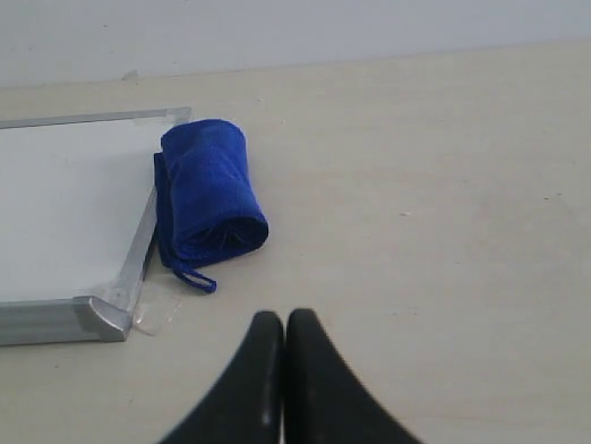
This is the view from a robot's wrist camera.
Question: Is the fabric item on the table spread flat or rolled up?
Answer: Rolled up

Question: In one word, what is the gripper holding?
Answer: Nothing

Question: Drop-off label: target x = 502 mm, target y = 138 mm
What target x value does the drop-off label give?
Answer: The label gives a target x of 502 mm.

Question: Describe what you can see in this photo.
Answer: A pale wooden table fills most of the view, with a rolled-up blue cloth lying on it. To the left of the cloth is a flat white and grey object, partly out of view. Dark gripper fingers reach in from the bottom edge.

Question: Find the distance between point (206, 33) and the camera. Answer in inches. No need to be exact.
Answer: Roughly 25 inches.

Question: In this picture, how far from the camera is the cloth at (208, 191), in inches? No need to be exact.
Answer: Roughly 15 inches.

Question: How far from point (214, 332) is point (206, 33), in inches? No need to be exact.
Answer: Roughly 16 inches.

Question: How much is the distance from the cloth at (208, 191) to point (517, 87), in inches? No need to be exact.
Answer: Roughly 14 inches.

